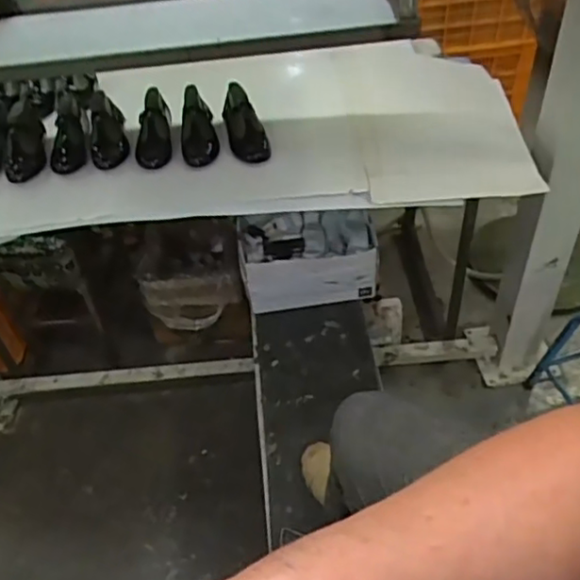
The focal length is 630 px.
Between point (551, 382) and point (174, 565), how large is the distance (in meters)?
0.984

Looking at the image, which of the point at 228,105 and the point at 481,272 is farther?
the point at 481,272

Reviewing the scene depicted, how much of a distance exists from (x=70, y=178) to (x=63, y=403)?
2.294 ft

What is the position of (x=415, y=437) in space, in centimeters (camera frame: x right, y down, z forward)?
(12.4, 14.5, 63.2)

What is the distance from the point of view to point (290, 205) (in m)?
1.165

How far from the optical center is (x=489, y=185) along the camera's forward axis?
3.590ft

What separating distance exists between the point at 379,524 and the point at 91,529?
52.68 inches

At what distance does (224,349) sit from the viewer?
178.5 centimetres

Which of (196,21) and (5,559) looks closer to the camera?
(196,21)

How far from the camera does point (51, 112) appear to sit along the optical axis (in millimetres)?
1378

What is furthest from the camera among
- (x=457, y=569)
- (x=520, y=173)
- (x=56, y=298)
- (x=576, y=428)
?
(x=56, y=298)

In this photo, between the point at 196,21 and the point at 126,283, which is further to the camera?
the point at 126,283

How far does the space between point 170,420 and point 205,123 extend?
0.776m

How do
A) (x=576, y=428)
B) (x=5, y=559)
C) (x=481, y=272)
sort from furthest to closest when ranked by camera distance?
(x=481, y=272) → (x=5, y=559) → (x=576, y=428)

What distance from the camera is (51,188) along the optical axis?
123.9cm

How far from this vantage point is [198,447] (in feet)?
5.170

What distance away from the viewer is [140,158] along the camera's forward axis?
1242 millimetres

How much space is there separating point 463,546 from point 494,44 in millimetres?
1937

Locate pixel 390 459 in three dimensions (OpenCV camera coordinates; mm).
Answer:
(99, 167, 629)

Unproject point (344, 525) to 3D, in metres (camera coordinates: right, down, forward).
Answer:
(0.025, 0.110, 0.299)

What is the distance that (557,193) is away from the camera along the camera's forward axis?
120.0 centimetres

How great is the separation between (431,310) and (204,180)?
834mm

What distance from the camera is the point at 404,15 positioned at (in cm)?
99.5
